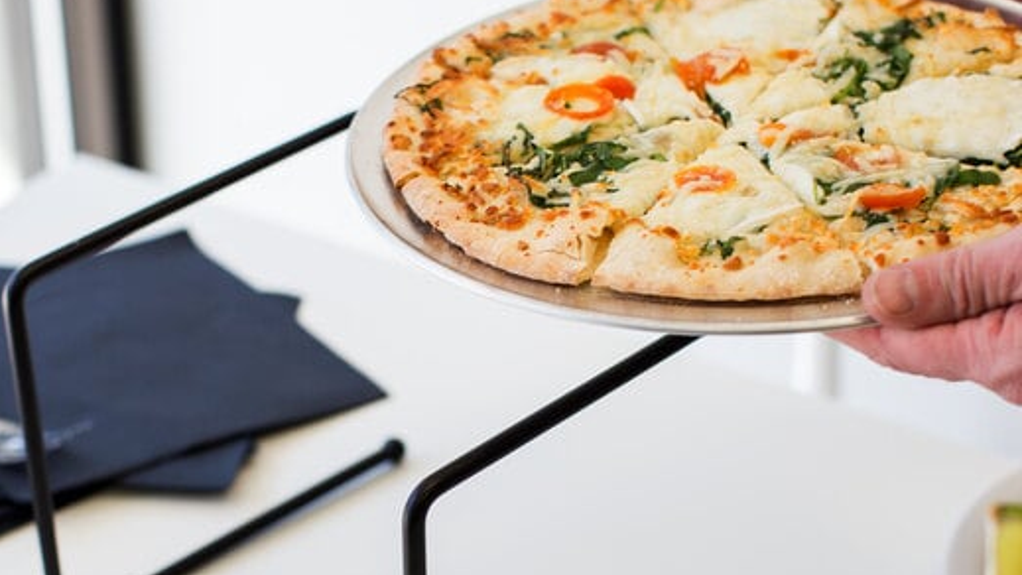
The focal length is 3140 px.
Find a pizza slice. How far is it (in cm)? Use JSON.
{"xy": [727, 239], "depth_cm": 128.6}
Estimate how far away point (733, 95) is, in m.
1.41
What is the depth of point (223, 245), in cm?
173.6
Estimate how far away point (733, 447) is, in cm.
151.9
